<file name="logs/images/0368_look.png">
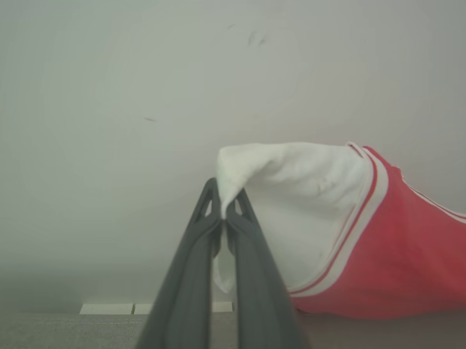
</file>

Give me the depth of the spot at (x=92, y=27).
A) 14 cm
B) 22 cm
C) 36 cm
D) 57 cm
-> B)
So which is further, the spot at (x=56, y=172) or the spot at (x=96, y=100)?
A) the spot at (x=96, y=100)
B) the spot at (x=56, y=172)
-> B)
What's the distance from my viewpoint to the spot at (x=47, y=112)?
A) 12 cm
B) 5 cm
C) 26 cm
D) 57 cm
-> C)
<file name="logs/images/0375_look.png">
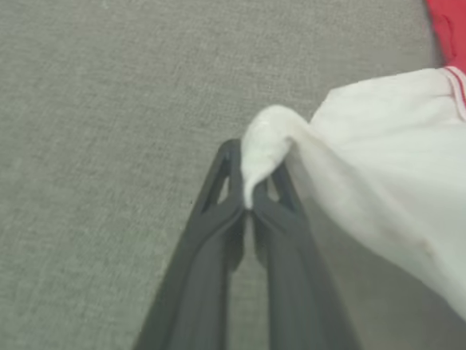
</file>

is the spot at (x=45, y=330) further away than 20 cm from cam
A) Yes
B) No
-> B)
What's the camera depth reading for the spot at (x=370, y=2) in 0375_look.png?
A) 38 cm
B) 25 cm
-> B)
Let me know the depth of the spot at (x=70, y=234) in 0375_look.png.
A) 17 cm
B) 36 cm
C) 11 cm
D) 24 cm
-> A)
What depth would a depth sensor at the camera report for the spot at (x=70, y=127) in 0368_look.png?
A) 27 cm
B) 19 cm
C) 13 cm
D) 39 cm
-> A)
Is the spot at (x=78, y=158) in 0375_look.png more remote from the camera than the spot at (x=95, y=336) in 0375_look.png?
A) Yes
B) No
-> A)
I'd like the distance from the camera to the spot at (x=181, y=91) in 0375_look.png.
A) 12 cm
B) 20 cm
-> B)
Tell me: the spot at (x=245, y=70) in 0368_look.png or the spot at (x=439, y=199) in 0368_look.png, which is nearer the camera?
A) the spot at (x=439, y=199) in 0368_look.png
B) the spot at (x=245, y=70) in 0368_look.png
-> B)
